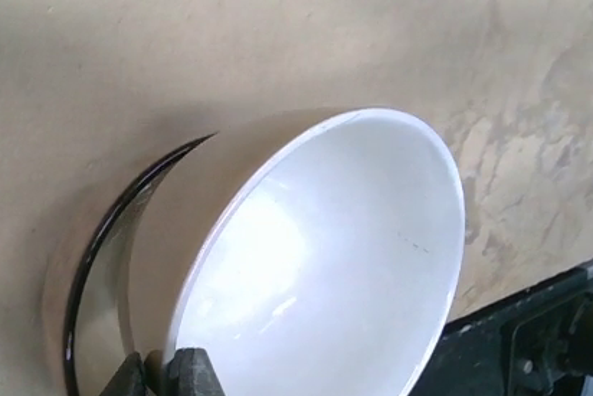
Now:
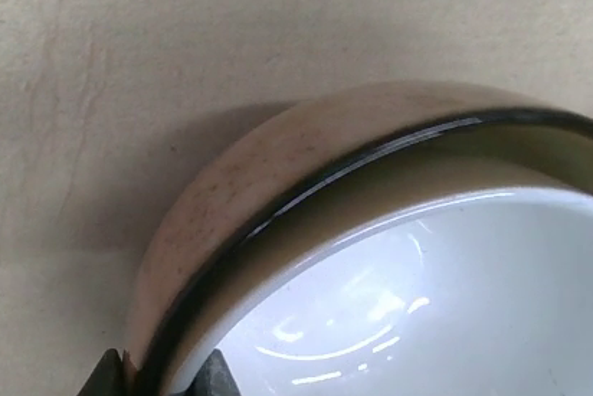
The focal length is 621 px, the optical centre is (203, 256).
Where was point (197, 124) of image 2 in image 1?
[49, 212]
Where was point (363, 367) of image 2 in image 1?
hidden
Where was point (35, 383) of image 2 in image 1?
out of view
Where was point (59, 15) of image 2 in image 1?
out of view
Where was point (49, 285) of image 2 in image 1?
out of view
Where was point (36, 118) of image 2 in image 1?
out of view
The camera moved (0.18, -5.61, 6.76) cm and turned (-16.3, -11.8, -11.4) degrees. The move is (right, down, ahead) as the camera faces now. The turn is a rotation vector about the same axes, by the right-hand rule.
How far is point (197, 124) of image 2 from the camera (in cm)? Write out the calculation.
Match in image 1: (49, 212)
Lens distortion: small
Corrected for the turn = (49, 212) rotated by (16.3, 11.8, 11.4) degrees = (204, 11)
Shift in y = 11 − 124 = -113 px
Pixels from centre = 11 − 256 = -245 px
Depth = (focal length × move down − pixels from centre × move ahead) ÷ shift = (621 × (-5.61) − (-245) × 6.76) ÷ (-113) = (-3483.81 − (-1656.2)) ÷ (-113) = -1827.61 ÷ (-113) = 16.2 cm
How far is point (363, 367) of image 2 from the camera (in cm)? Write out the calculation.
Match in image 1: hidden, so can't triangulate
Depth ≈ 18.8 cm
